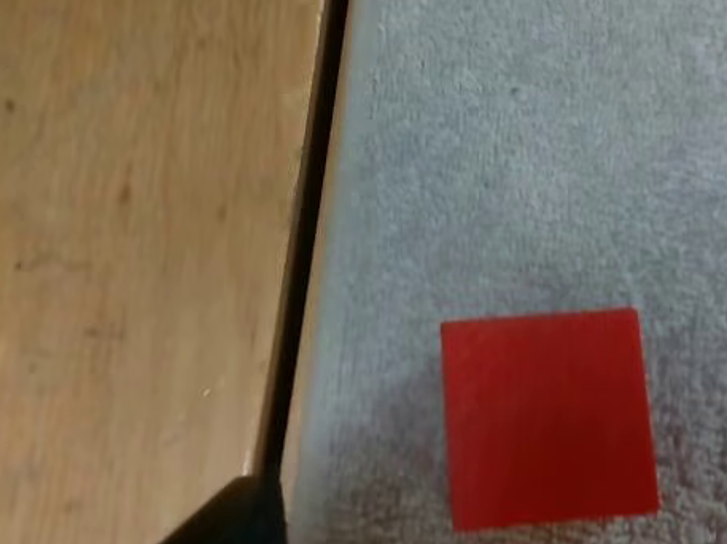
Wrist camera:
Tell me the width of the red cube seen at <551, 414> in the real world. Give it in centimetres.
Approx. 3.9 centimetres
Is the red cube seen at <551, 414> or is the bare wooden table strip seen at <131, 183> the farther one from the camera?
The bare wooden table strip
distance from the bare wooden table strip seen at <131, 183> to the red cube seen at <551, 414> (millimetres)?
Approx. 120 millimetres
